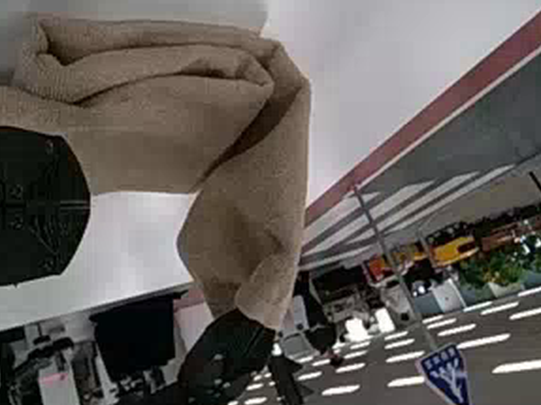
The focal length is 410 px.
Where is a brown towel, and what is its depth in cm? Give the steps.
Pixel: (172, 98)
Edge pixels: (32, 28), (303, 219)
Size in pixels = √((303 − 32)² + (219 − 28)²) = 332 px
True size ≈ 23.1 cm
Depth = focal length × true size ÷ size in pixels = 410 × 23.1 ÷ 332 = 28.5 cm
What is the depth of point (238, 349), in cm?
32.4
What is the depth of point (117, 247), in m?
0.61
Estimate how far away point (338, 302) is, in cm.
842.5
